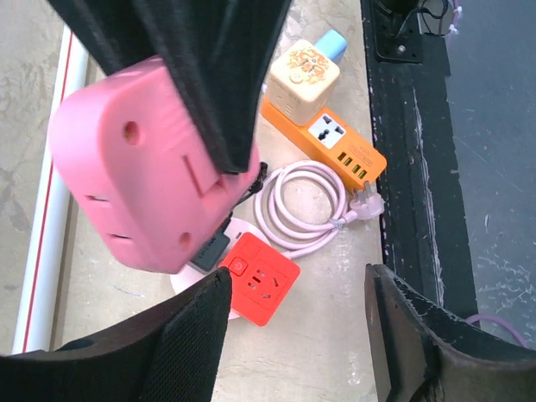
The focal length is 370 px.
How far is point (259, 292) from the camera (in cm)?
30.5
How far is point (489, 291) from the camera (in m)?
0.448
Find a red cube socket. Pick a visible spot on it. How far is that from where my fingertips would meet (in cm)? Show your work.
Where the fingertips would meet: at (303, 271), depth ≈ 14.8 cm
Red cube socket: at (265, 272), depth ≈ 31.1 cm
Forward = object depth - fingertip depth = 31.1 - 14.8 = 16.3 cm
Right of the fingertips ≈ -4.1 cm
Down from the fingertips ≈ 2.8 cm
Straight-line distance = sqrt(forward^2 + right^2 + down^2) = sqrt(16.3^2 + (-4.1)^2 + 2.8^2) = 17.0 cm
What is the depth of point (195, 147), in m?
0.110
